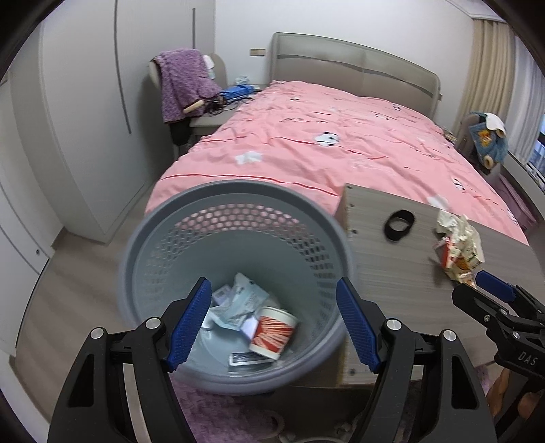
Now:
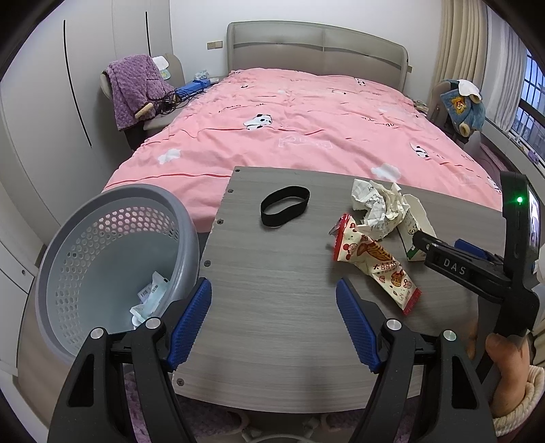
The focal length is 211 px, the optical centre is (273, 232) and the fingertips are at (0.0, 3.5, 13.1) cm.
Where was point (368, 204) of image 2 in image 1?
[449, 228]
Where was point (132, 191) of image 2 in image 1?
[250, 187]
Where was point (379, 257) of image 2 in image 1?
[462, 267]
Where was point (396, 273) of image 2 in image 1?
[469, 279]
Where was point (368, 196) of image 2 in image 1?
[449, 222]
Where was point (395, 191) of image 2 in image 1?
[464, 220]
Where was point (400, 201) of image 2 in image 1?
[467, 227]
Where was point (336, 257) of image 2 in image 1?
[445, 265]
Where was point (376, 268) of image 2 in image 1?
[460, 274]
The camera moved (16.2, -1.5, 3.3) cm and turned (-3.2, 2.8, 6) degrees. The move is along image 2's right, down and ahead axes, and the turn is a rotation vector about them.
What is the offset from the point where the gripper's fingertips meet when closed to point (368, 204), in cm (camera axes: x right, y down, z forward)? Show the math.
Match in image 1: (449, 228)
Lens distortion: too large to triangulate
Depth by eye ≈ 23.3 cm
Right of the camera ≈ 11.4 cm
Down from the camera ≈ -3.4 cm
From the fingertips = (right, down, depth) − fingertips = (11.4, -3.4, 23.3) − (0.0, 3.5, 13.1) = (11.4, -6.9, 10.2) cm
Between the fingers? no
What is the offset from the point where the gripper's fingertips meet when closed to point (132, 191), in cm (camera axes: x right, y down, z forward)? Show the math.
Match in image 1: (250, 187)
Lens distortion: too large to triangulate
Depth by eye ≈ 25.8 cm
Right of the camera ≈ -21.1 cm
Down from the camera ≈ -6.2 cm
From the fingertips = (right, down, depth) − fingertips = (-21.1, -6.2, 25.8) − (0.0, 3.5, 13.1) = (-21.1, -9.7, 12.7) cm
Between the fingers? no
